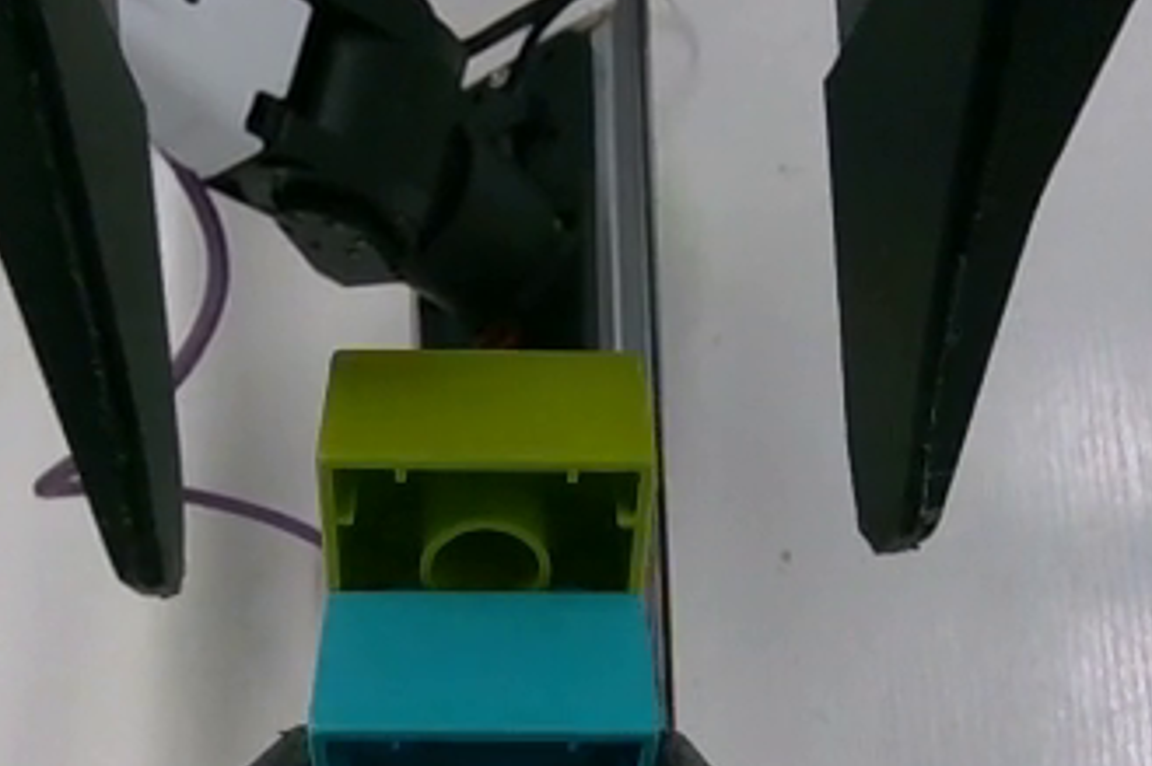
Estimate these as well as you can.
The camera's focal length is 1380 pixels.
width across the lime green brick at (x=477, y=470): 3 cm
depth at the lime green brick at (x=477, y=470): 13 cm
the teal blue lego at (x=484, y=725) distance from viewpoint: 12 cm
